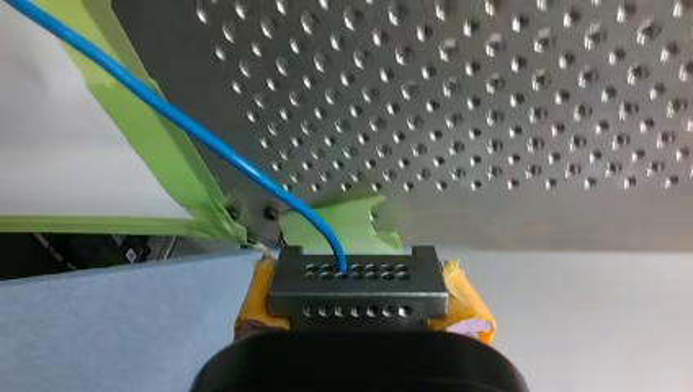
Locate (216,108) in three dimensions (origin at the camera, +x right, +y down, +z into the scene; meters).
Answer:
(-0.075, -0.057, 0.278)

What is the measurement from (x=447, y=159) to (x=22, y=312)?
1.309 feet

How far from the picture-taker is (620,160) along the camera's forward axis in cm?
25.8

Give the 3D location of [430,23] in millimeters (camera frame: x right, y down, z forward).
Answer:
(36, -81, 216)

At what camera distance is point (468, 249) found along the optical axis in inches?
13.54

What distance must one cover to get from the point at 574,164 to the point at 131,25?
238 millimetres

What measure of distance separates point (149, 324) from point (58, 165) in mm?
167

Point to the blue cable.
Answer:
(203,136)

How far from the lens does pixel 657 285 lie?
348mm

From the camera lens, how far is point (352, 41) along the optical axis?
0.229 m

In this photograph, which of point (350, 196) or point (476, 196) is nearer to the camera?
point (476, 196)

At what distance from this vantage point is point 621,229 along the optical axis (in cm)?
30.0

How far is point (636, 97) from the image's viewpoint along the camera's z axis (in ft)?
0.746

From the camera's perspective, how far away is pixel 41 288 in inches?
16.50

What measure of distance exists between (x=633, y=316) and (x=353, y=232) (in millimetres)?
241

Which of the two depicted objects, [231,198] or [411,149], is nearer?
[411,149]

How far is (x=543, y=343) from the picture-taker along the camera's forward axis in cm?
45.7

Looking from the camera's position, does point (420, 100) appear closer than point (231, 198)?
Yes
